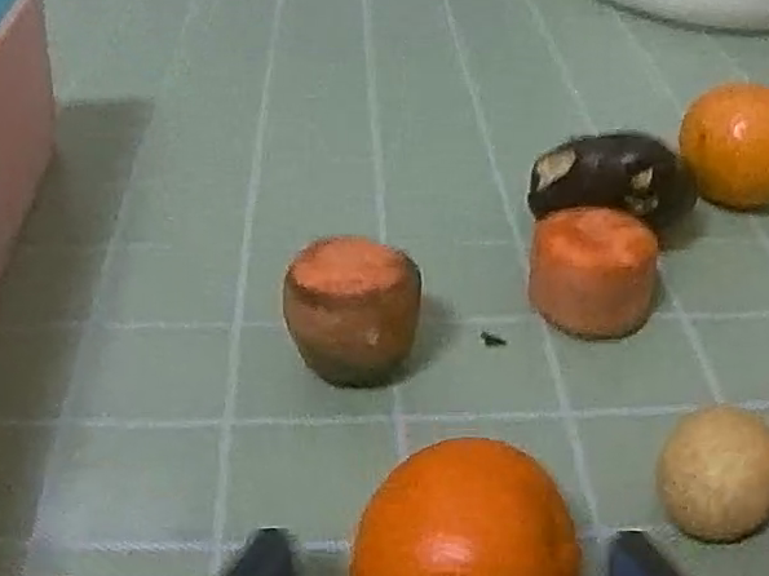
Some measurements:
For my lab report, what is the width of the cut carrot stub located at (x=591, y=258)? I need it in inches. 1.2 inches
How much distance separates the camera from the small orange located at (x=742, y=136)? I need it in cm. 26.1 centimetres
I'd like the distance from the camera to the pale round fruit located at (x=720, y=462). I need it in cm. 16.9 centimetres
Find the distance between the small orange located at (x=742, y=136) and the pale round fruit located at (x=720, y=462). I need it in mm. 125 millimetres
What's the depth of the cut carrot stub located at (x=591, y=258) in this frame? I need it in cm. 21.7 centimetres
